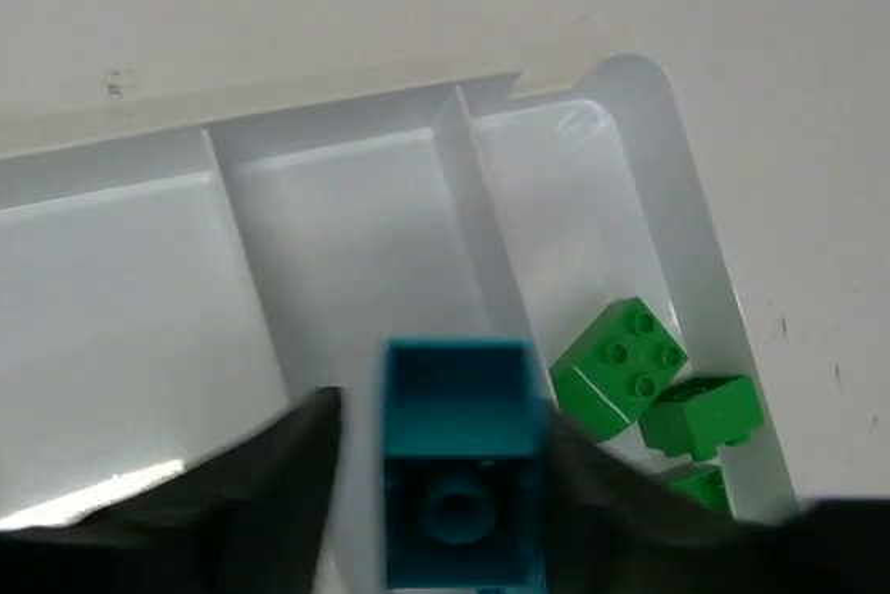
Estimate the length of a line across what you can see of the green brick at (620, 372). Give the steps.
Actual span ≈ 3.4 cm
Opposite edges: (581, 336), (652, 401)
Span in pixels = √((652 - 581)² + (401 - 336)²) = 96 px
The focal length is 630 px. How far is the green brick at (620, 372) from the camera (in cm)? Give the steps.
Distance = focal length · actual span / span in pixels = 630 · 3.4 / 96 = 22.3 cm
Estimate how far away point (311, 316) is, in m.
0.21
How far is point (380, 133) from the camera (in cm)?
22.2
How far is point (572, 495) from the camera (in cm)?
8.7
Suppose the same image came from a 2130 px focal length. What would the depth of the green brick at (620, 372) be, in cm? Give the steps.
Distance = focal length · actual span / span in pixels = 2130 · 3.4 / 96 = 75.4 cm
